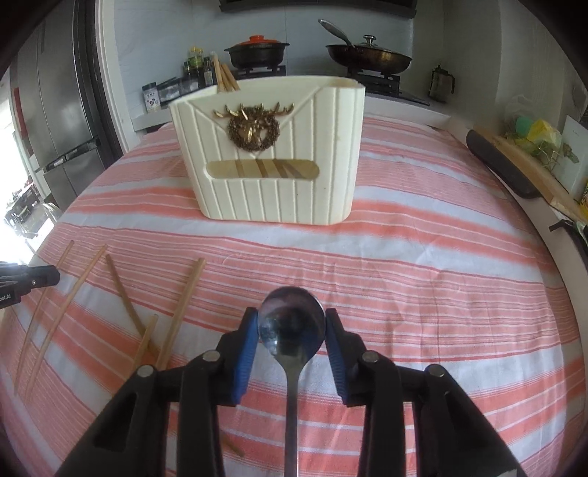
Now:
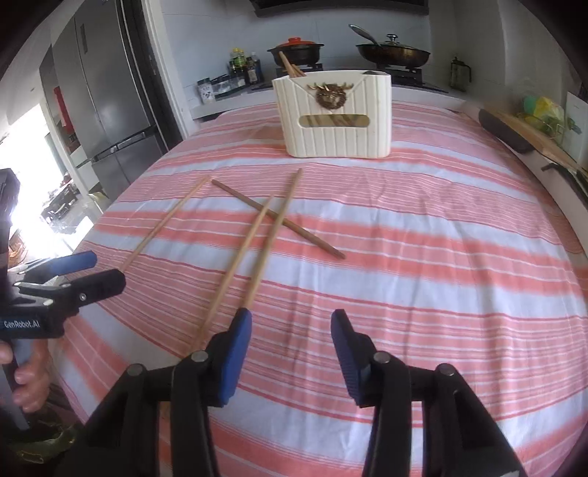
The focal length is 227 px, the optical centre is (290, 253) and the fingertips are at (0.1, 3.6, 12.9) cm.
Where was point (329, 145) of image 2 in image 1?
[253, 207]
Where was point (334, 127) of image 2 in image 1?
[260, 180]
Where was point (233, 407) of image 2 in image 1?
out of view
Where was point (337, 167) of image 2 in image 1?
[261, 249]
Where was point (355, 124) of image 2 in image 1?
[295, 174]
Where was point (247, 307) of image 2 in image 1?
out of view
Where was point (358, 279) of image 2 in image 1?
out of view
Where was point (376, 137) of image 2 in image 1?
[329, 196]
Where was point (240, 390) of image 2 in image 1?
out of view
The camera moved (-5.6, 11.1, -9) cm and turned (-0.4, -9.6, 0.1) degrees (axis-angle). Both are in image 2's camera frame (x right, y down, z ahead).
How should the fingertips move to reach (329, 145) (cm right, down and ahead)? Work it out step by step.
In image 1: (253, 207)
Lens distortion: too large to triangulate
Depth by eye ≈ 29.7 cm
Right of the camera ≈ 5.6 cm
Down from the camera ≈ -15.7 cm
From the fingertips = (right, down, depth) - fingertips = (5.6, -15.7, 29.7) - (0.1, 3.6, 12.9) = (5.5, -19.3, 16.8) cm
Is that point where the fingertips would close? no
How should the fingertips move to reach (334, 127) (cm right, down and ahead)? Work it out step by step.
In image 1: (260, 180)
Lens distortion: too large to triangulate
Depth by eye ≈ 27.3 cm
Right of the camera ≈ 6.0 cm
Down from the camera ≈ -17.4 cm
From the fingertips = (right, down, depth) - fingertips = (6.0, -17.4, 27.3) - (0.1, 3.6, 12.9) = (5.9, -21.0, 14.4) cm
Is that point where the fingertips would close? no
